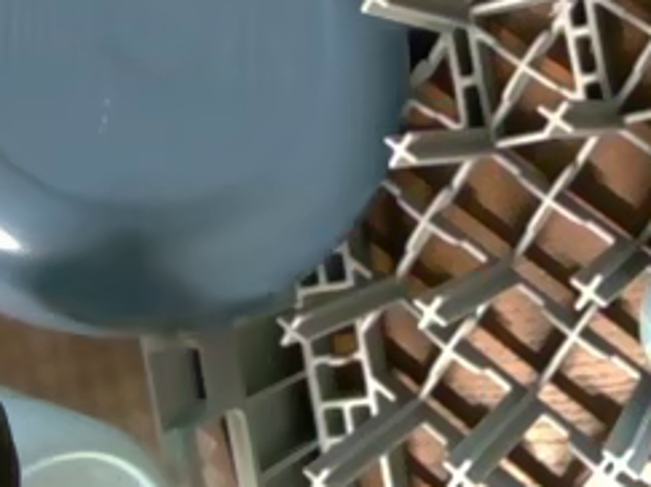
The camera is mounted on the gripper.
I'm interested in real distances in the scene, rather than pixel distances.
The distance from the spot at (317, 295) to the spot at (4, 279) is 14 centimeters.
The actual distance between the spot at (44, 223) and the spot at (379, 327) is close to 16 centimeters.
The distance between the camera and the spot at (317, 295) comes out to 40 centimeters.
From where the picture was taken, the spot at (25, 148) is about 29 centimeters away.
The distance from the camera to the spot at (44, 223) is 29 centimeters.
Comparing the spot at (379, 327) and the spot at (4, 279), the more distant object is the spot at (379, 327).
